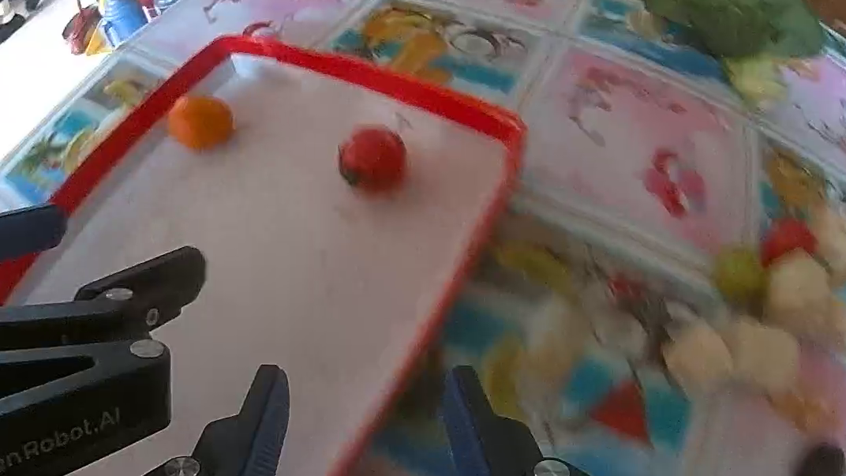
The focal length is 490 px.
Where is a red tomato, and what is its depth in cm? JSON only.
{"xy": [371, 158], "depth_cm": 20.9}
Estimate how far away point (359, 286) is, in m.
0.205
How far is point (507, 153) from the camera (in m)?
0.208
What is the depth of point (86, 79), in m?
0.309
